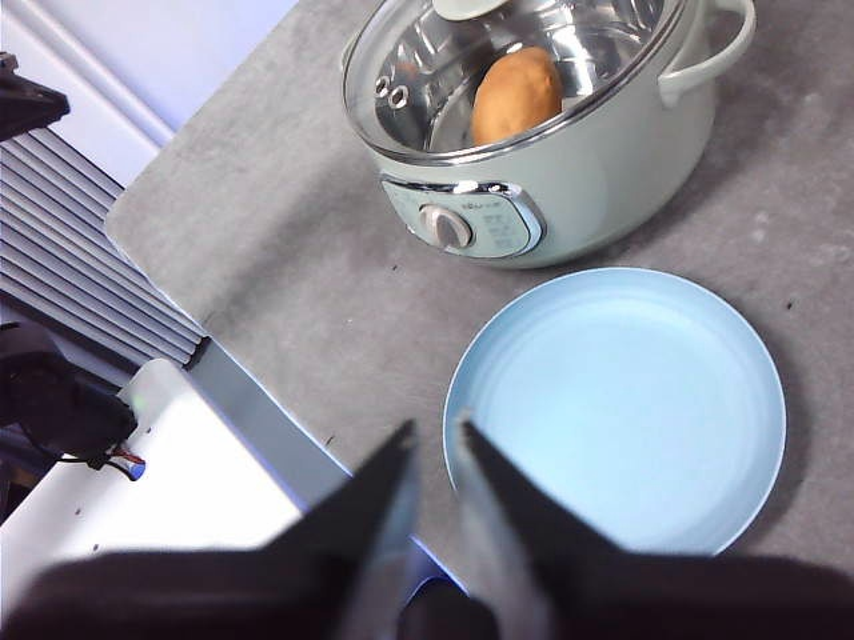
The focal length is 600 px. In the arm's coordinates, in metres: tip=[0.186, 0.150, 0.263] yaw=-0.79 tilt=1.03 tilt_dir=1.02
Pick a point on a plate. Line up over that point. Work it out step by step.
Plate: pixel (621, 407)
Spot straight below the gripper: (609, 619)
Error right in the image ~ 0.028 m
Error up in the image ~ 0.118 m
Image right, in the arm's axes = (cos(yaw), sin(yaw)) = (cos(-0.79), sin(-0.79)) = (0.704, -0.710)
Image up, in the arm's axes = (-sin(yaw), cos(yaw)) = (0.710, 0.704)
Move = error right * image right + error up * image up = 0.028 * (0.704, -0.710) + 0.118 * (0.710, 0.704) = (0.103, 0.063) m
Goal = tip + move = (0.186, 0.150) + (0.103, 0.063) = (0.289, 0.213) m
Distance to move = sqrt(0.103**2 + 0.063**2) = 0.121 m
Lined up already (within 0.02 m)? 0.121 >= 0.02, so no
